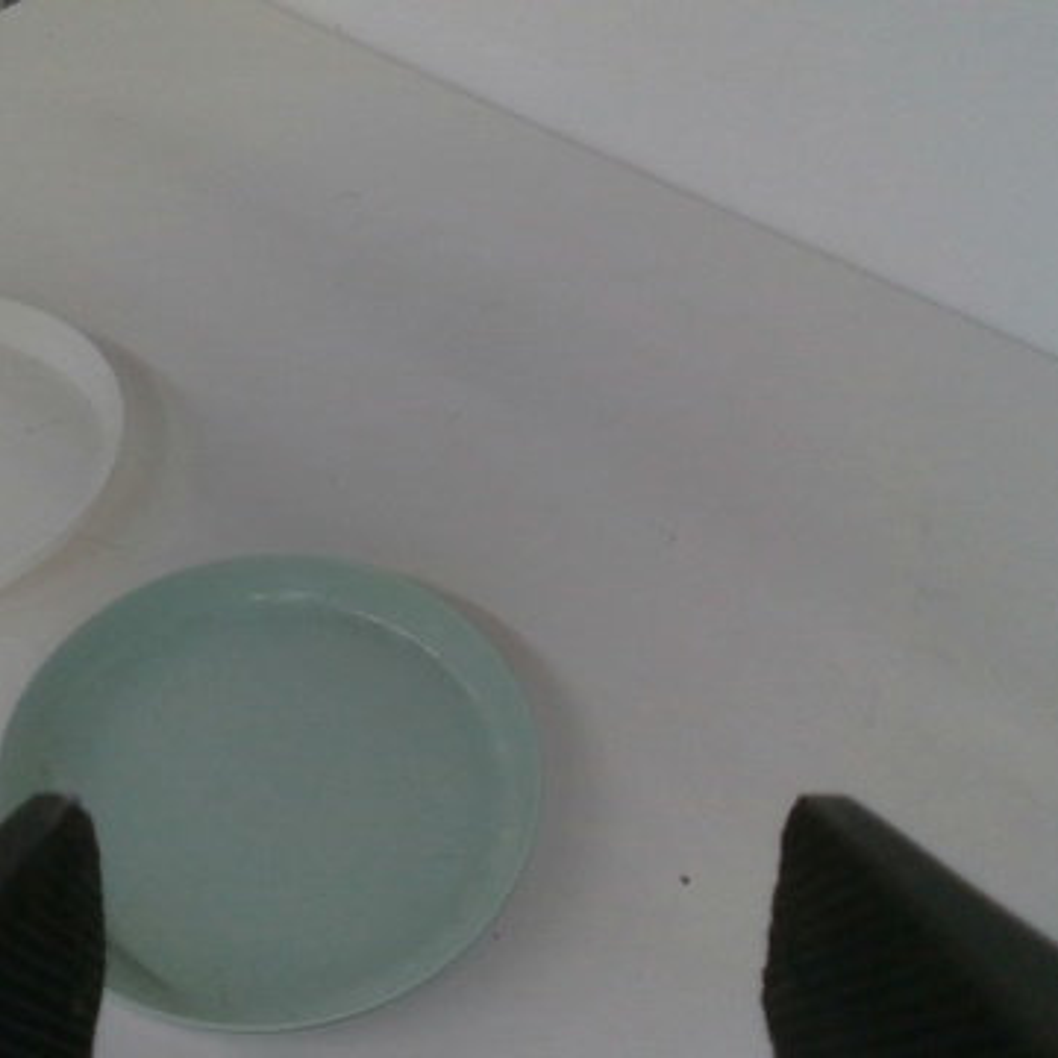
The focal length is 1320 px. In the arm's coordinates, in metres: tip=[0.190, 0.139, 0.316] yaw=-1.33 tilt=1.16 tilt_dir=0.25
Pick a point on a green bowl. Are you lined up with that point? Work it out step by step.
Green bowl: pixel (271, 792)
Where the gripper would land, going straight down: below the image
Offset right in the image ~ -0.047 m
Offset up in the image ~ 0.209 m
Image right, in the arm's axes = (cos(yaw), sin(yaw)) = (cos(-1.33), sin(-1.33)) = (0.238, -0.971)
Image up, in the arm's axes = (-sin(yaw), cos(yaw)) = (0.971, 0.238)
Move = offset right * image right + offset up * image up = -0.047 * (0.238, -0.971) + 0.209 * (0.971, 0.238) = (0.192, 0.095) m
Target = tip + move = (0.190, 0.139) + (0.192, 0.095) = (0.382, 0.234) m
Distance to move = sqrt(0.192**2 + 0.095**2) = 0.214 m
Lined up (within 0.02 m)? 0.214 >= 0.02, so no
